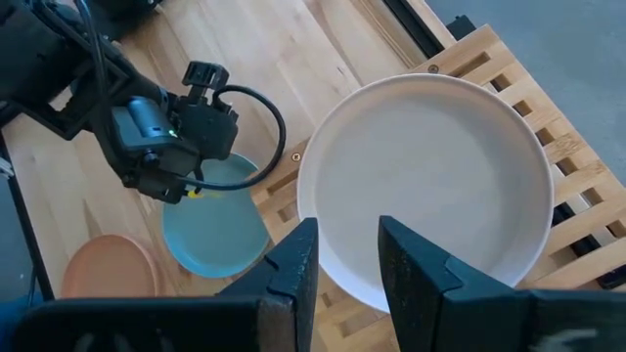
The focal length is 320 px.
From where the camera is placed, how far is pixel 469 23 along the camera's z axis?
0.774 meters

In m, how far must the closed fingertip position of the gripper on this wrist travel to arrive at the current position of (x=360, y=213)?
0.162

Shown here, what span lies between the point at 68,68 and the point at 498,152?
13.21 inches

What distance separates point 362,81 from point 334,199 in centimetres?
24.9

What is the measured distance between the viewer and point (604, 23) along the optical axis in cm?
114.3

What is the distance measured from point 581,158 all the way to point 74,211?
2.333 feet

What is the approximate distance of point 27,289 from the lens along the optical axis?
554 millimetres

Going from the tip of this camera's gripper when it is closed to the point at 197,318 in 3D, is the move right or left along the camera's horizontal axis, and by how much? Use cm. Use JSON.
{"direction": "left", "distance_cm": 2.4}

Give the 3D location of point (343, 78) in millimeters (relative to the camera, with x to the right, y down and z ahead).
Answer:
(36, -145, 468)

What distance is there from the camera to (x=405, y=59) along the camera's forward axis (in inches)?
17.65

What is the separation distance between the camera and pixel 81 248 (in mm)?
522

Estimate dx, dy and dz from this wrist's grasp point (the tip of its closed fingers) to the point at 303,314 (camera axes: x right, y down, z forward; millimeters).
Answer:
(-14, 11, -41)

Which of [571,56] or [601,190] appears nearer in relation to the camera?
[601,190]

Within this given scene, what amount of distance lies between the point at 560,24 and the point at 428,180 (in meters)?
1.355

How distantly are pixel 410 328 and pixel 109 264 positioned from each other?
0.589 metres

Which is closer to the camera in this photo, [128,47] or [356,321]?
[356,321]

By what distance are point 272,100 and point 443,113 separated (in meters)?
0.298

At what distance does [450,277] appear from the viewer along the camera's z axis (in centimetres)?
6.5

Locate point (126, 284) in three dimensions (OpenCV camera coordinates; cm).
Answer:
(-31.3, 17.4, 50.9)

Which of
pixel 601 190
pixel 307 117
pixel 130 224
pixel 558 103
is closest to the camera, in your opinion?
pixel 601 190

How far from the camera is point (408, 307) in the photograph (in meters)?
0.078

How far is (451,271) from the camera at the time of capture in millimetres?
68

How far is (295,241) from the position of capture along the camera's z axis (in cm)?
8.5

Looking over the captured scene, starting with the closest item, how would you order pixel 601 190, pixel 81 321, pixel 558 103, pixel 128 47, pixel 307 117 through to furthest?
1. pixel 81 321
2. pixel 601 190
3. pixel 307 117
4. pixel 128 47
5. pixel 558 103

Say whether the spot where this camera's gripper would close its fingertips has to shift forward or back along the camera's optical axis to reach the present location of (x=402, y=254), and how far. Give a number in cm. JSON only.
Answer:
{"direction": "back", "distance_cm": 2.9}

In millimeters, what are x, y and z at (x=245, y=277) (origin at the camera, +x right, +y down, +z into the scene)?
(-15, 21, 65)

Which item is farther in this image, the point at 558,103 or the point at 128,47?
the point at 558,103
